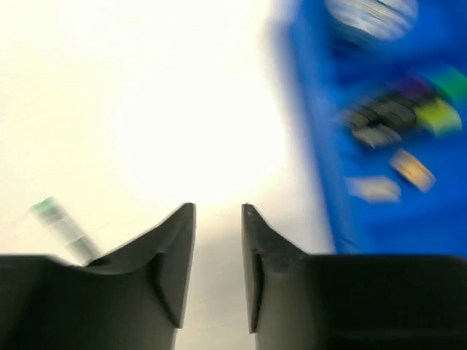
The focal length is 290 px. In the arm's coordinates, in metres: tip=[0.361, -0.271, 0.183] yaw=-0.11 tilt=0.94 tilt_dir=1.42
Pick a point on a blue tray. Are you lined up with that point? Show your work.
Blue tray: at (427, 222)
Spot straight below the gripper: (216, 201)
Offset right in the image: about 0.236 m
Offset up in the image: about -0.025 m
Image right, in the arm's axes = (cos(yaw), sin(yaw)) = (cos(-0.11), sin(-0.11)) = (0.994, -0.110)
Image up, in the arm's axes = (-sin(yaw), cos(yaw)) = (0.110, 0.994)
Move = offset right * image right + offset up * image up = 0.236 * (0.994, -0.110) + (-0.025) * (0.110, 0.994) = (0.232, -0.051) m
Goal = tip + move = (0.361, -0.271) + (0.232, -0.051) = (0.593, -0.322) m
Distance to move = sqrt(0.232^2 + (-0.051)^2) = 0.238 m
Lined up (within 0.02 m)? 0.238 >= 0.02, so no
